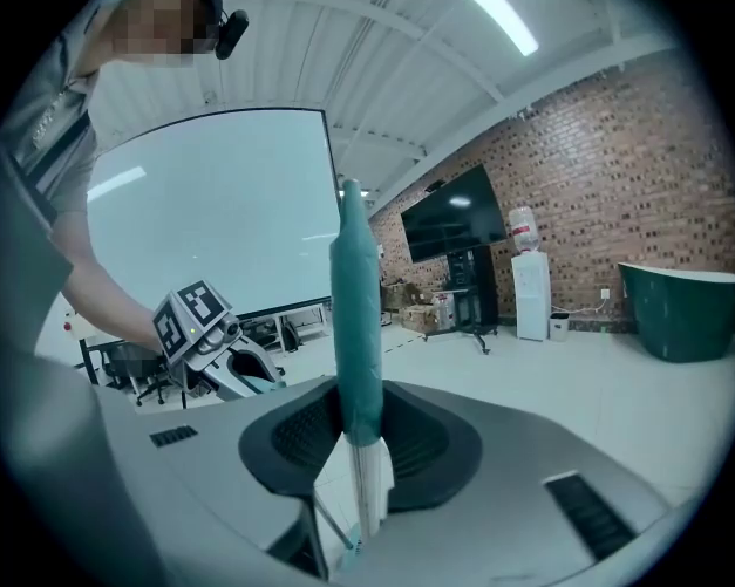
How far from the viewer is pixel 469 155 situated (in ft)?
5.55

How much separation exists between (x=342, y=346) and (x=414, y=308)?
101.37 inches

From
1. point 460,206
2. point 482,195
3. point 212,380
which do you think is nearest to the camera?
point 212,380

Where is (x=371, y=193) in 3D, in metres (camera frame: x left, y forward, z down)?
(-0.080, 3.556, -2.181)

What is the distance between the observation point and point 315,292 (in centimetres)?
58.6

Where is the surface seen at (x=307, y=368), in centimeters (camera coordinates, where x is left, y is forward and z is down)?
(66.4, 182.9, 83.9)

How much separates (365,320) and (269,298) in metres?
0.54

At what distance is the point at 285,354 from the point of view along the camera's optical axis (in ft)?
7.70

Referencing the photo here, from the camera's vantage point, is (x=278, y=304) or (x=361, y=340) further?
(x=278, y=304)

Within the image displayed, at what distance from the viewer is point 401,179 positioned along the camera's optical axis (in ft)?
9.30

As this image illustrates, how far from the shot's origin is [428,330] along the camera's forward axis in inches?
87.86

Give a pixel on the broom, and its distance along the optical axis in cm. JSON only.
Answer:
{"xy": [355, 263], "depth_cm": 7.6}

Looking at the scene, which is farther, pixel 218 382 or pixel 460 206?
pixel 460 206

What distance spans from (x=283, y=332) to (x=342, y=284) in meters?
2.75

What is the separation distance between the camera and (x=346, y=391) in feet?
0.28

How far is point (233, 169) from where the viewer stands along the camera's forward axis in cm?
44.9

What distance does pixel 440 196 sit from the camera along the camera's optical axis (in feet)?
5.22

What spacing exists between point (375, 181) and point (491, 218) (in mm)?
2583
